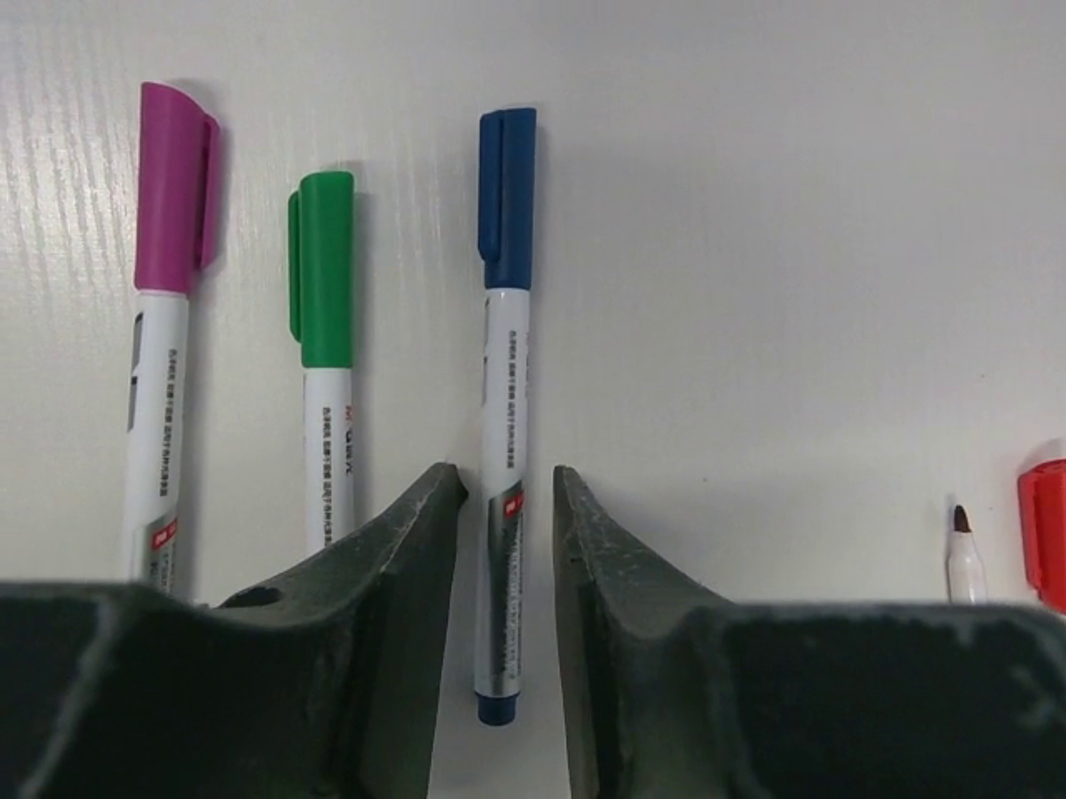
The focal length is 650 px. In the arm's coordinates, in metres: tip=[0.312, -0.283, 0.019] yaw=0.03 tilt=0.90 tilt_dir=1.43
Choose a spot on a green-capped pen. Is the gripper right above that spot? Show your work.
Green-capped pen: at (320, 207)
Spot straight below the gripper: (535, 485)
Error right in the image ≈ -0.047 m
Error up in the image ≈ 0.060 m
Image right, in the arm's axes = (cos(yaw), sin(yaw)) = (cos(0.03), sin(0.03)) = (1.000, 0.030)
Image up, in the arm's axes = (-sin(yaw), cos(yaw)) = (-0.030, 1.000)
Move = error right × image right + error up × image up = -0.047 × (1.000, 0.030) + 0.060 × (-0.030, 1.000) = (-0.049, 0.059) m
Goal = tip + move = (0.312, -0.283) + (-0.049, 0.059) = (0.263, -0.224) m
Length of the move = √((-0.049)² + 0.059²) = 0.077 m
Lined up (within 0.02 m)? 0.077 ≥ 0.02, so no
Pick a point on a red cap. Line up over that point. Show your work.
Red cap: at (1041, 486)
Spot straight below the gripper: (535, 485)
Error right in the image ≈ 0.137 m
Error up in the image ≈ -0.003 m
Image right, in the arm's axes = (cos(yaw), sin(yaw)) = (cos(0.03), sin(0.03)) = (1.000, 0.030)
Image up, in the arm's axes = (-sin(yaw), cos(yaw)) = (-0.030, 1.000)
Move = error right × image right + error up × image up = 0.137 × (1.000, 0.030) + (-0.003) × (-0.030, 1.000) = (0.137, 0.001) m
Goal = tip + move = (0.312, -0.283) + (0.137, 0.001) = (0.449, -0.282) m
Length of the move = √(0.137² + 0.001²) = 0.137 m
Lined up to begin with (within 0.02 m)? 0.137 ≥ 0.02, so no
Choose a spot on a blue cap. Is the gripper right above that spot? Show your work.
Blue cap: at (508, 132)
Spot straight below the gripper: (535, 485)
Error right in the image ≈ -0.008 m
Error up in the image ≈ 0.078 m
Image right, in the arm's axes = (cos(yaw), sin(yaw)) = (cos(0.03), sin(0.03)) = (1.000, 0.030)
Image up, in the arm's axes = (-sin(yaw), cos(yaw)) = (-0.030, 1.000)
Move = error right × image right + error up × image up = -0.008 × (1.000, 0.030) + 0.078 × (-0.030, 1.000) = (-0.010, 0.078) m
Goal = tip + move = (0.312, -0.283) + (-0.010, 0.078) = (0.302, -0.205) m
Length of the move = √((-0.010)² + 0.078²) = 0.079 m
Lined up (within 0.02 m)? 0.079 ≥ 0.02, so no
